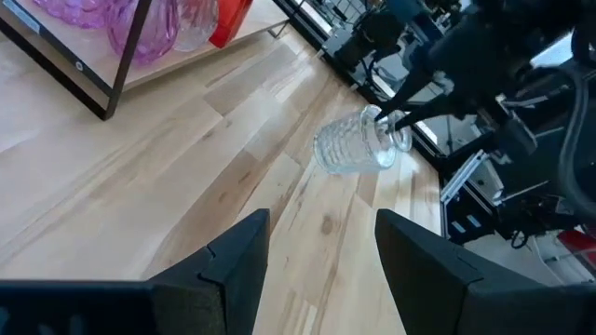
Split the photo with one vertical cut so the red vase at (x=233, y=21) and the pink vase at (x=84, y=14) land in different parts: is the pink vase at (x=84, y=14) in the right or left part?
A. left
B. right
A
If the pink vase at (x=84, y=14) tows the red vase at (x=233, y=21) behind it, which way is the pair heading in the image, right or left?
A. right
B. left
B
